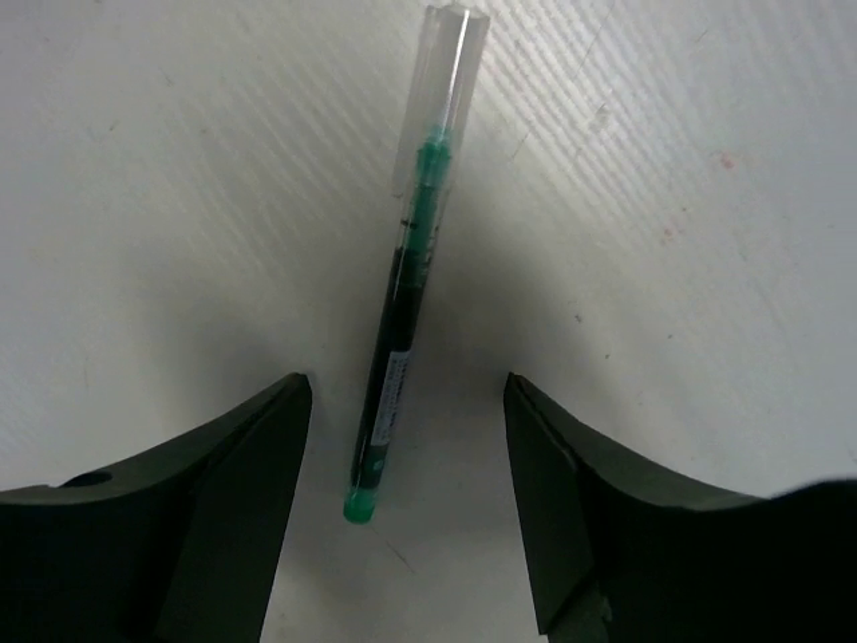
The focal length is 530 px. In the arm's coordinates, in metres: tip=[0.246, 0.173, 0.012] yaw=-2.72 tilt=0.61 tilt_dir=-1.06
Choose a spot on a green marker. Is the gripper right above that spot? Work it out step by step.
Green marker: pixel (453, 30)
Where the gripper would land: (406, 387)
Gap right in the image ≈ 0.011 m
Gap up in the image ≈ 0.090 m
Image right, in the arm's axes = (cos(yaw), sin(yaw)) = (cos(-2.72), sin(-2.72)) = (-0.912, -0.409)
Image up, in the arm's axes = (-sin(yaw), cos(yaw)) = (0.409, -0.912)
Move = gap right × image right + gap up × image up = 0.011 × (-0.912, -0.409) + 0.090 × (0.409, -0.912) = (0.027, -0.087) m
New position = tip + move = (0.246, 0.173) + (0.027, -0.087) = (0.273, 0.086) m
Distance to move = √(0.027² + (-0.087)²) = 0.091 m
Lined up (within 0.02 m)? 0.091 ≥ 0.02, so no
